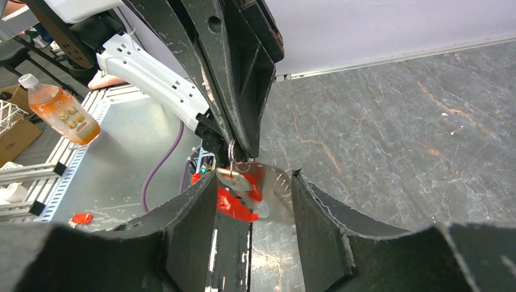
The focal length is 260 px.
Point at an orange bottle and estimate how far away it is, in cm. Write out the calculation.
Pixel: (52, 103)
Opposite edges: (45, 122), (69, 94)
Size in the image = sqrt((69 - 45)^2 + (122 - 94)^2) = 37 px
True size: about 8.8 cm
Distance from the camera = focal length * true size / size in the image = 260 * 8.8 / 37 = 61.8 cm
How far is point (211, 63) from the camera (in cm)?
15.5
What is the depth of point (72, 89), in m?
2.32
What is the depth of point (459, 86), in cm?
53.9
